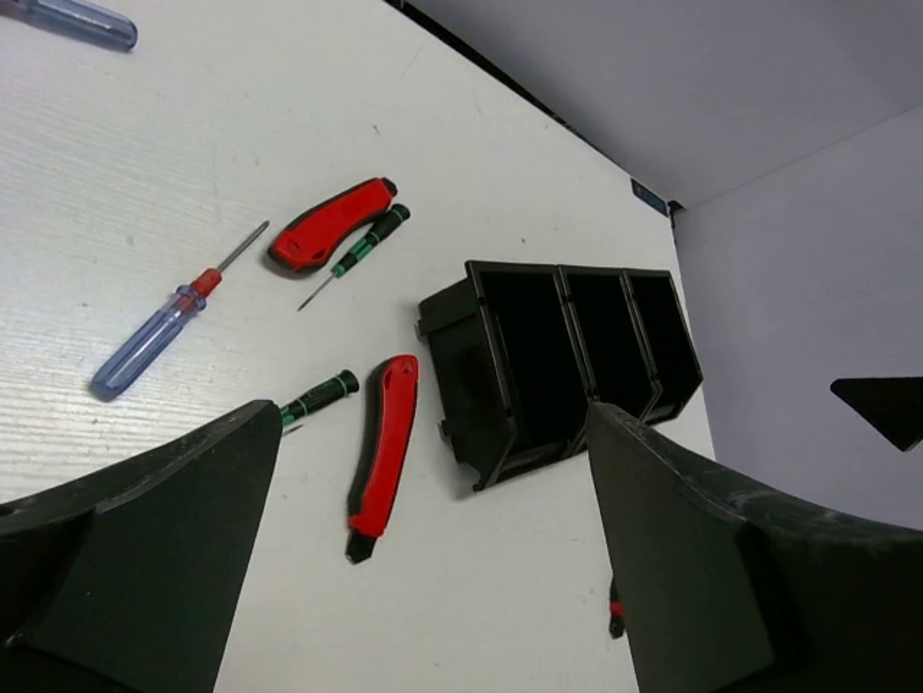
Operator: Need the left-right offset of the small black screwdriver at pixel (385, 224) wrt the fingertips. Use centimeters.
Robot: Just about 5.3 centimeters left.
Operator: how far till the fingertips are even with the blue-handled screwdriver at pixel (120, 371)
Use centimeters.
Robot: 11.1 centimeters forward.
Operator: how far is the small black screwdriver at pixel (385, 224) in front of gripper along the direction its pointing
Use centimeters.
Robot: Roughly 31.2 centimeters ahead of the tips.
Operator: How far apart sideways are the gripper tips and the blue-handled screwdriver at pixel (120, 371), and in what direction? Use centimeters.
Robot: 18.3 centimeters left to line up with the blue-handled screwdriver at pixel (120, 371).
